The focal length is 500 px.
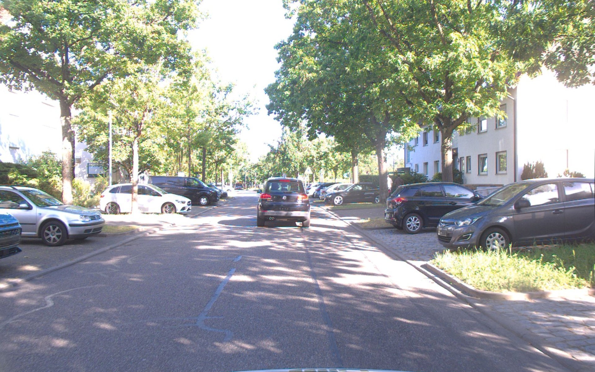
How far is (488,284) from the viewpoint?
7.10m

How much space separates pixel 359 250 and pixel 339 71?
37.5ft

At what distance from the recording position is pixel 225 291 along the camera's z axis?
6.92 metres

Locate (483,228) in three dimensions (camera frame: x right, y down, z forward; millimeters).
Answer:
(3628, 869, 10030)

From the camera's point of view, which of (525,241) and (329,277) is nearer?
(329,277)

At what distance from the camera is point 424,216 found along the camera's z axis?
15221 mm

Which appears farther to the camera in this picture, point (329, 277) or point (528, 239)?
point (528, 239)

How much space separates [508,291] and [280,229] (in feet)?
32.0

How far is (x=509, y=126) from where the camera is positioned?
31.0 metres

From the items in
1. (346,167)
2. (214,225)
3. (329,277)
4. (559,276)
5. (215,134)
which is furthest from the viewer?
(346,167)

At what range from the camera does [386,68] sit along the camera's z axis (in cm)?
2006

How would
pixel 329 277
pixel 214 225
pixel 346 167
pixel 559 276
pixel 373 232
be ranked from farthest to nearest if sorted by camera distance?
pixel 346 167, pixel 214 225, pixel 373 232, pixel 329 277, pixel 559 276

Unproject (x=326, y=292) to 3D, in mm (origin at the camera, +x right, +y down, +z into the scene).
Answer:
(344, 1467, 7036)

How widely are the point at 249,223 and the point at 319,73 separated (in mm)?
7780

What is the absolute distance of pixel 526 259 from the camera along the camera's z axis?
8165 mm

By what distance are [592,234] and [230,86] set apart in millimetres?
37324

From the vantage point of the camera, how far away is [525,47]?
8830mm

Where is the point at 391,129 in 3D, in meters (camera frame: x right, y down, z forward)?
(5.88, -3.36, 32.95)

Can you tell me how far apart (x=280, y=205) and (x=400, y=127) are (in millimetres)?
19742

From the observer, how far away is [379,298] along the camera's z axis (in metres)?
6.78

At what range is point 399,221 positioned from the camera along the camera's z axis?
15.2 metres

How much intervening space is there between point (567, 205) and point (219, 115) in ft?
105

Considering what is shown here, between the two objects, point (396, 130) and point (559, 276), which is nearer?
point (559, 276)
